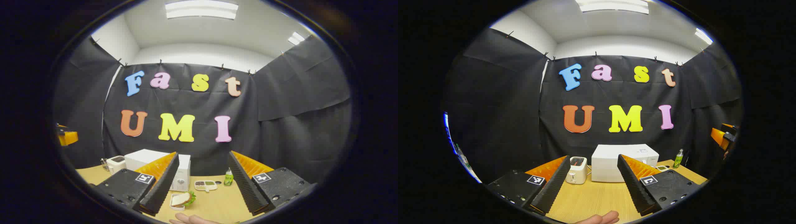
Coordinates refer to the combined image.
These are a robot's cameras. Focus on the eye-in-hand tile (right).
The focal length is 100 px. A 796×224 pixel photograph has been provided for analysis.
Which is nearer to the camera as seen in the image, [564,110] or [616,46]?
[564,110]

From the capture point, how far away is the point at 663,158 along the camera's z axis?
0.78 m

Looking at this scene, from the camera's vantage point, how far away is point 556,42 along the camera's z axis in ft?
3.90

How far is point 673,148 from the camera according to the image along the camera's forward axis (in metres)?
0.78

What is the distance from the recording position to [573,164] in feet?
1.73

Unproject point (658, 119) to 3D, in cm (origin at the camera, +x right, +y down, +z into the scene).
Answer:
(63.4, 6.2, 86.2)

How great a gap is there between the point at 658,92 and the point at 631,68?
16.90 inches

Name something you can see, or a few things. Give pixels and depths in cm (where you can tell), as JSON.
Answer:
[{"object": "white microwave oven", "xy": [612, 163], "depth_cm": 46.2}, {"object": "green bottle", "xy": [678, 158]}, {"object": "table", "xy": [597, 199]}, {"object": "small toaster", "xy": [577, 169], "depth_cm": 46.0}]

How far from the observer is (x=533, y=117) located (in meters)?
0.81

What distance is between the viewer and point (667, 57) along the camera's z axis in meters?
1.00

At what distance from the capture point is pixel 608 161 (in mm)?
466

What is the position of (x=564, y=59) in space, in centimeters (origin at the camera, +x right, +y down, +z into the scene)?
(-37.5, -73.8, 100.1)

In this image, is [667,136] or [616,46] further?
[616,46]

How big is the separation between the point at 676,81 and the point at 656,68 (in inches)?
12.51

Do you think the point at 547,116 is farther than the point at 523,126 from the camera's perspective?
Yes

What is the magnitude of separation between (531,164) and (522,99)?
701 mm

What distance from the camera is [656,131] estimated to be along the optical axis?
33.47 inches

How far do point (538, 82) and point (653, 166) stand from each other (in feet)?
4.16
